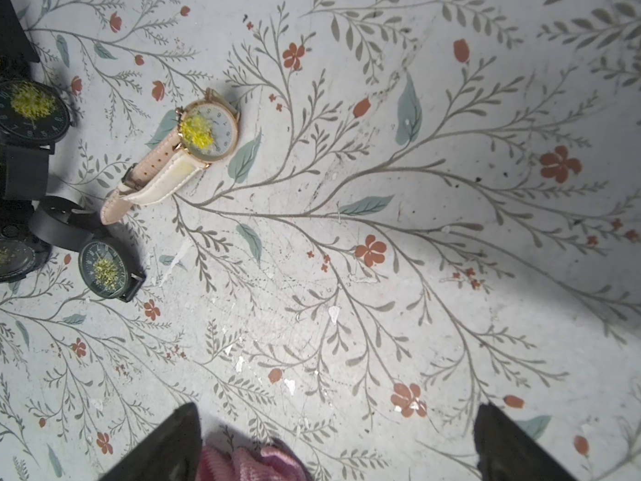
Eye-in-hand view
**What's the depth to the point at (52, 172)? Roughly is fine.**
Approximately 26 centimeters.

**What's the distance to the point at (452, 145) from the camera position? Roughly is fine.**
Maybe 14 centimeters.

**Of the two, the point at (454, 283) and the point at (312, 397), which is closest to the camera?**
The nearer one is the point at (454, 283).

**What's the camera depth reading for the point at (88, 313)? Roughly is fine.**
Its depth is about 25 centimeters.

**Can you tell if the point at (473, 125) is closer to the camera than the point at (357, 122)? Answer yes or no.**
yes

